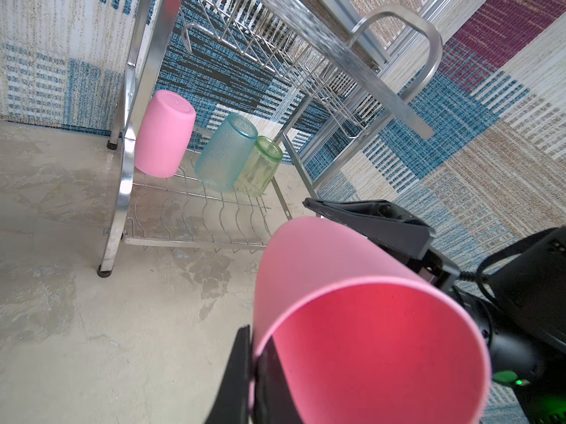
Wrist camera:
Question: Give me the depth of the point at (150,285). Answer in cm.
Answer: 30.6

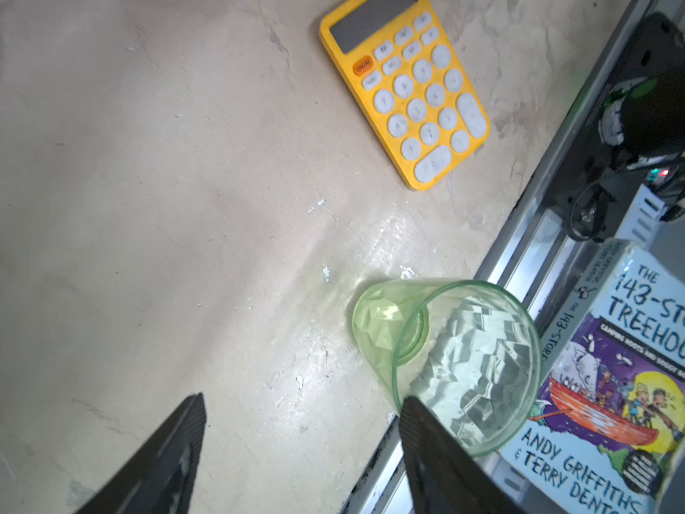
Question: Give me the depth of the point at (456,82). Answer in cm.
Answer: 23.5

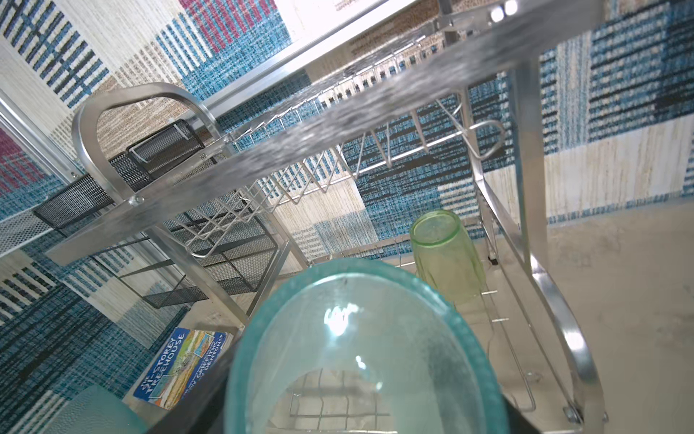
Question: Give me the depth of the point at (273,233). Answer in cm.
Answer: 56.3

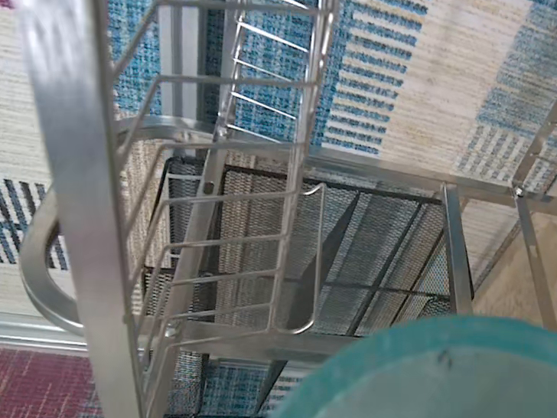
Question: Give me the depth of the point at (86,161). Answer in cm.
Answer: 12.6

